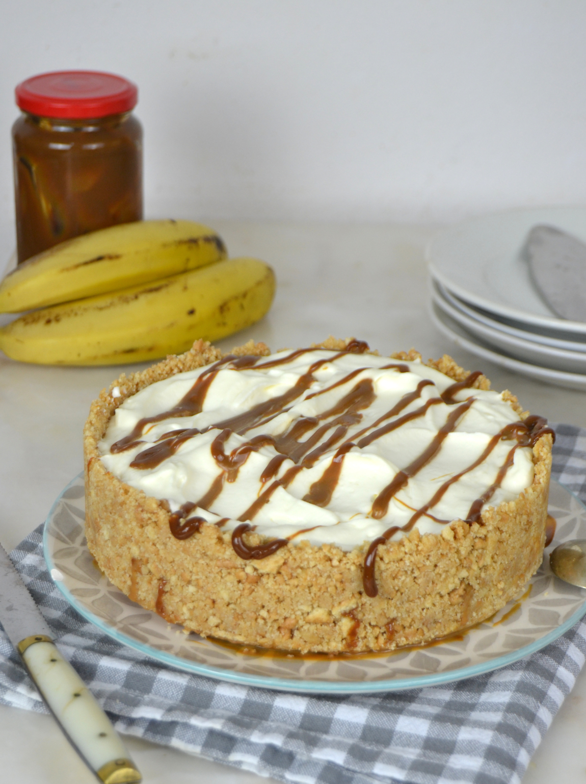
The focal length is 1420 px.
For this image, determine the depth of the whipped cream topping at 318,448.
Options: 16.3 centimetres | 40.2 centimetres | 25.6 centimetres | 63.0 centimetres
63.0 centimetres

the white knife handle at 77,711 vs the red jar lid at 77,94, which is further away
Options: the red jar lid | the white knife handle
the red jar lid

Has the cake at 316,495 got more than 100 centimetres of space between it and the camera?
Options: Yes | No
No

From the camera's point of view, is the glass jar at 75,157 more than 36 centimetres away?
Options: No | Yes
Yes

Depth to the surface at 509,443, please.
Options: 17.7 centimetres | 33.6 centimetres | 63.8 centimetres | 121.1 centimetres
63.8 centimetres

How far into the scene is the surface at 382,242, counting from the camera?
Options: 104.6 centimetres | 57.3 centimetres
104.6 centimetres

what is distance of the surface at 327,601 to the camera
Options: 56.6 centimetres | 26.2 centimetres
56.6 centimetres

Taking depth into account, what's the distance between the glass jar at 75,157 and the cake at 316,495?
Options: 133.8 centimetres | 32.6 centimetres | 66.1 centimetres | 271.1 centimetres
32.6 centimetres

